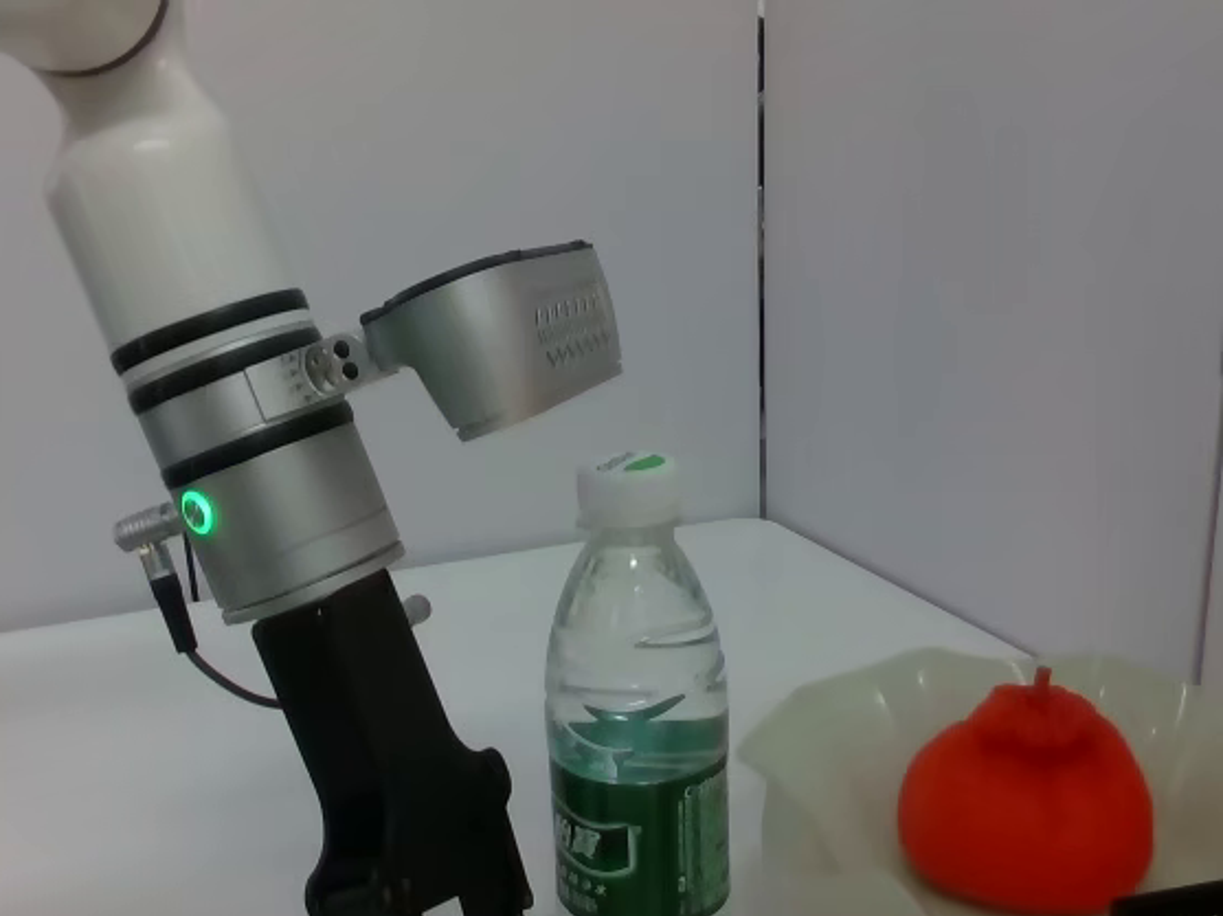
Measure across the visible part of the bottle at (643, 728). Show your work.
Physical span ≈ 5.7 cm
Endpoints: (547, 728), (727, 728)
Span in pixels = 727 − 547 = 180 px
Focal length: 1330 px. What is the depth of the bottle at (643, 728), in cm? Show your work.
Depth = focal length × physical span ÷ span in pixels = 1330 × 5.7 ÷ 180 = 42.1 cm
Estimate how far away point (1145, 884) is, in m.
0.479
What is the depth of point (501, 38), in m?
0.813
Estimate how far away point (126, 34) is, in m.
0.340
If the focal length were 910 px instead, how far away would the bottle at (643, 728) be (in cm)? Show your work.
Depth = focal length × physical span ÷ span in pixels = 910 × 5.7 ÷ 180 = 28.8 cm
